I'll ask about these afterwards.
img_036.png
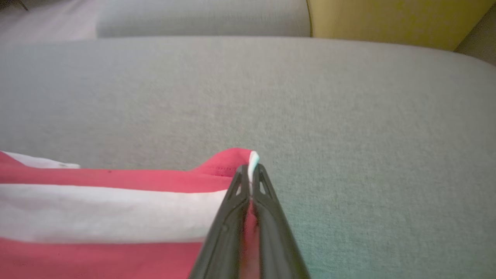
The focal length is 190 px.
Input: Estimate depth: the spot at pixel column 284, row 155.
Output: 17.7 centimetres
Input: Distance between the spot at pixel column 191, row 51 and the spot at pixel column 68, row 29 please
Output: 152.2 centimetres
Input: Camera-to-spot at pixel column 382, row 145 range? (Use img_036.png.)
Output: 18.2 centimetres
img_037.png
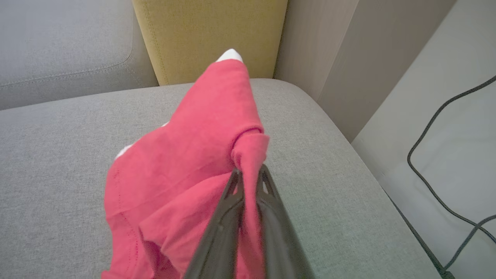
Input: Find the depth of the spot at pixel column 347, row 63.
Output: 36.9 centimetres
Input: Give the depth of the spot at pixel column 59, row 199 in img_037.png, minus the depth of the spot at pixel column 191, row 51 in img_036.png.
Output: -8.7 centimetres
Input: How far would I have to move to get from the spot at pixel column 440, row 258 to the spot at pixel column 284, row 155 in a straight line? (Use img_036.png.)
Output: 14.1 centimetres
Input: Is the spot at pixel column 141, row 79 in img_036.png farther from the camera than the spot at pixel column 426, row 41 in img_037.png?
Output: no
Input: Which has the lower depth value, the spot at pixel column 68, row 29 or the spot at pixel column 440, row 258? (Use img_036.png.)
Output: the spot at pixel column 440, row 258
